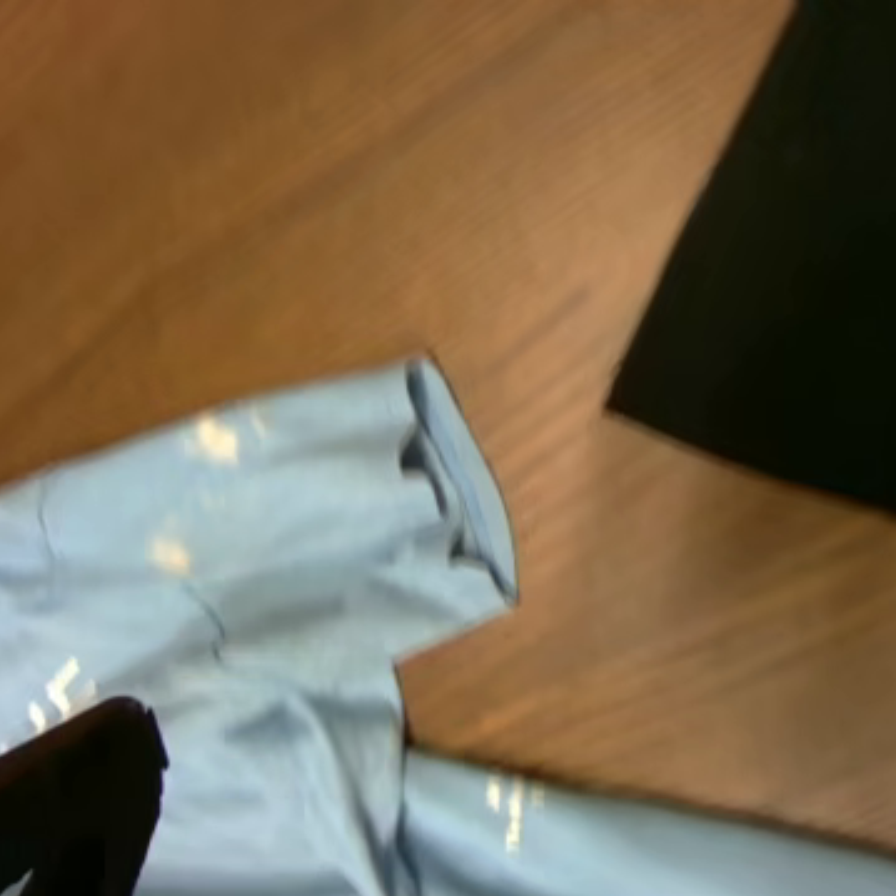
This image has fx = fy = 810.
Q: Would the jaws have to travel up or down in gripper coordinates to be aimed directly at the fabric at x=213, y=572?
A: The gripper should go down.
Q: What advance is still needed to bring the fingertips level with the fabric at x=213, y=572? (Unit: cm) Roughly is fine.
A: 20 centimeters from the fingertips.
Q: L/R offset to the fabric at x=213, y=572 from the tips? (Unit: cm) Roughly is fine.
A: It comes to 13 centimeters left.
